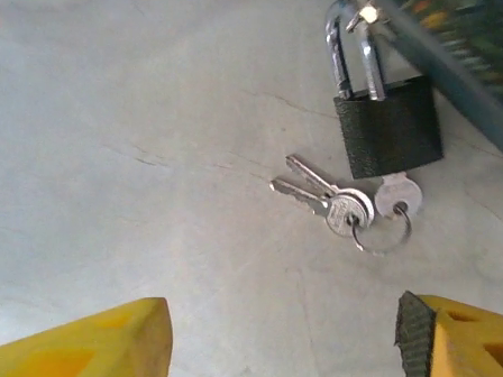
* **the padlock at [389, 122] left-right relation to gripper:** Right.
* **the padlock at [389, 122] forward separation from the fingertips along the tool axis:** 6.4 centimeters.
